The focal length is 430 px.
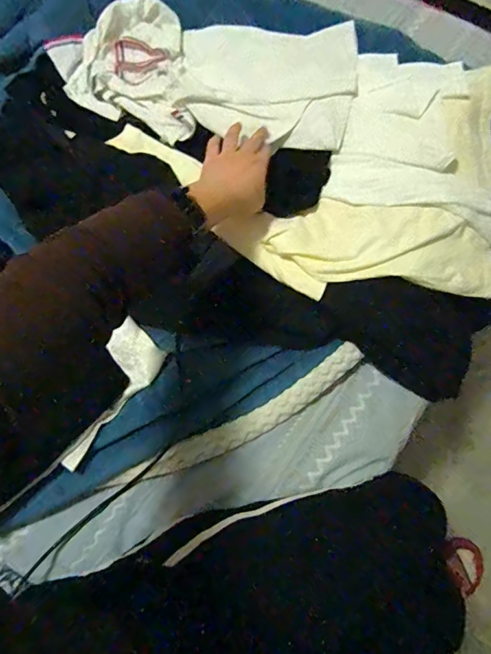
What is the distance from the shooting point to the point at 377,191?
0.587 metres

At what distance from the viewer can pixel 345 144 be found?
0.599m

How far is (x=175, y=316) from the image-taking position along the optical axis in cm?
57.0

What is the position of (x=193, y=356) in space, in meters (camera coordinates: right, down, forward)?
(-0.068, 0.039, 0.578)

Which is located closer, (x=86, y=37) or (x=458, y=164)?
(x=458, y=164)

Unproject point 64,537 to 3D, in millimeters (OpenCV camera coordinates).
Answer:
(-225, 263, 564)

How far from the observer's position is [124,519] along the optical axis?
0.576 metres

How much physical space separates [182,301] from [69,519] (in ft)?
1.012

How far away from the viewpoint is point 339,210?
582 mm

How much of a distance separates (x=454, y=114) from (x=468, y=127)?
0.028 metres

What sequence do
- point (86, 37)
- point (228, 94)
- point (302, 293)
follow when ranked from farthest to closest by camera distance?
1. point (86, 37)
2. point (228, 94)
3. point (302, 293)

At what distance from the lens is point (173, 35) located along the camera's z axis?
2.331ft

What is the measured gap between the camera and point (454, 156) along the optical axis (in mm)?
575

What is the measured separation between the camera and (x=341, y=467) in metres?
0.568

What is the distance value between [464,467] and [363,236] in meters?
0.805

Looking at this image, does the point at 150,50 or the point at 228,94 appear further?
the point at 150,50

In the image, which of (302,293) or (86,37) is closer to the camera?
(302,293)

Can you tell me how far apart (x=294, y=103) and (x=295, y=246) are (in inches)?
8.87

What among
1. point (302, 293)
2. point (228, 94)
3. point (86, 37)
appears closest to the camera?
point (302, 293)

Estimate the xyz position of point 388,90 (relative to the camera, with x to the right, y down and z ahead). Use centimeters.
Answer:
(20.6, -34.0, 60.7)

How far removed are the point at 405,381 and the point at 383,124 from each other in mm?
362

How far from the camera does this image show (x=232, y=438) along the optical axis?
0.578 metres

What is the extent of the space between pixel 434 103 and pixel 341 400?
437 mm
